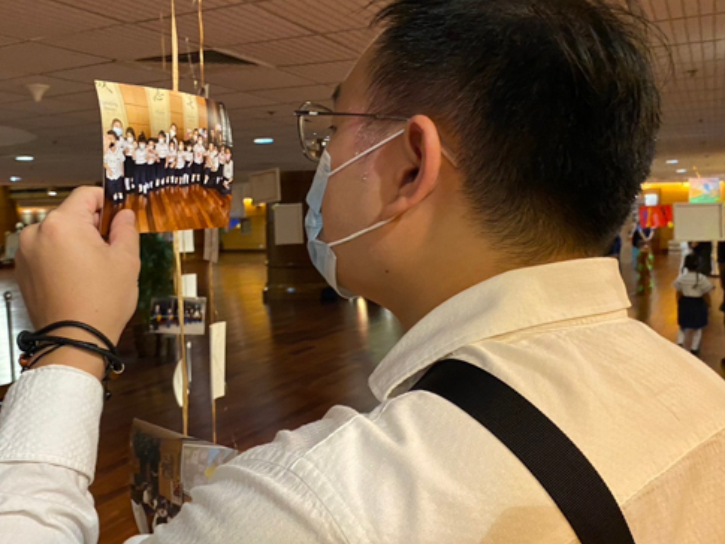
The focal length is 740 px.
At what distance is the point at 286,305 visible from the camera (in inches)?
475

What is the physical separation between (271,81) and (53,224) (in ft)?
14.4

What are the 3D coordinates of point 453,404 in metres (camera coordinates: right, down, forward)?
(0.07, 0.10, 0.55)

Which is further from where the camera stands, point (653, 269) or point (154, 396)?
point (653, 269)

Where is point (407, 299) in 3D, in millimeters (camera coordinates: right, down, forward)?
(45, 28, 763)

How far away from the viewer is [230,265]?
23140mm

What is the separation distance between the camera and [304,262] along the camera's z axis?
12690 mm

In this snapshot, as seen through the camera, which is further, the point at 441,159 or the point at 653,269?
the point at 653,269

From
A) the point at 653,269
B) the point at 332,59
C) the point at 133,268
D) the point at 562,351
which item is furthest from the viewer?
the point at 653,269

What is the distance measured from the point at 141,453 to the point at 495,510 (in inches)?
34.0

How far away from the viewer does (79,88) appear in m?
4.96

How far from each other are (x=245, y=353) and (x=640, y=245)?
7981mm

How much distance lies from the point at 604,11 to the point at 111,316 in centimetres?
59

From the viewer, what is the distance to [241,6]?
316 centimetres

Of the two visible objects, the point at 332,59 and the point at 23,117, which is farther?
the point at 23,117

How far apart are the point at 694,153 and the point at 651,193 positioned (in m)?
9.94

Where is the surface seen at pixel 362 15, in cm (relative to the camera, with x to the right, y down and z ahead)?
(0, -118, 342)

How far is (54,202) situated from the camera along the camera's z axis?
26.0 m

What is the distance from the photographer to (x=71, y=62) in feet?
13.5

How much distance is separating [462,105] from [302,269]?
39.5ft

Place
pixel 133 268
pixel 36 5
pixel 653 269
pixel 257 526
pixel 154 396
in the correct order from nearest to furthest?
pixel 257 526 < pixel 133 268 < pixel 36 5 < pixel 154 396 < pixel 653 269

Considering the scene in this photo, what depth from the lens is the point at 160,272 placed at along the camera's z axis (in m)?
7.12

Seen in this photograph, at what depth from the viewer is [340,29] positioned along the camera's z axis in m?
3.66
